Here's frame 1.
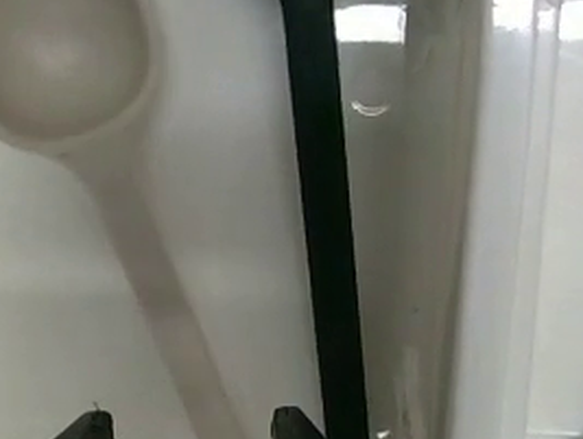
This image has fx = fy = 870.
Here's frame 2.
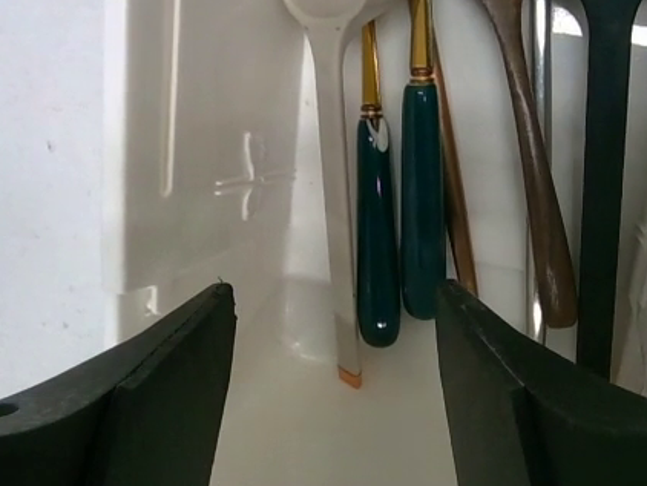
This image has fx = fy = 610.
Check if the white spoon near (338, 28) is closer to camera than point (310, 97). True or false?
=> true
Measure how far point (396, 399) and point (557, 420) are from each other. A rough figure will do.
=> 17 centimetres
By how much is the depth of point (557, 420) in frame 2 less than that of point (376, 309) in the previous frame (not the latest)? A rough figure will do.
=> 15 centimetres
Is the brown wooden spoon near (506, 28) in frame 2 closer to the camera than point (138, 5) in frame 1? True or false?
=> true
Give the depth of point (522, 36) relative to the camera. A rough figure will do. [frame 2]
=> 18 centimetres
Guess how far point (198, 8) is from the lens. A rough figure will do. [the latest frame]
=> 16 centimetres
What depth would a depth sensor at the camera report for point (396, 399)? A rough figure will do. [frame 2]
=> 23 centimetres
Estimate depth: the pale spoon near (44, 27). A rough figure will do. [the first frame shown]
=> 21 centimetres
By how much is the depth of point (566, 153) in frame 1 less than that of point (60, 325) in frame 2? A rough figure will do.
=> 8 centimetres
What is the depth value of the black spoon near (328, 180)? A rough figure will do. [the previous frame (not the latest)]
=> 20 centimetres
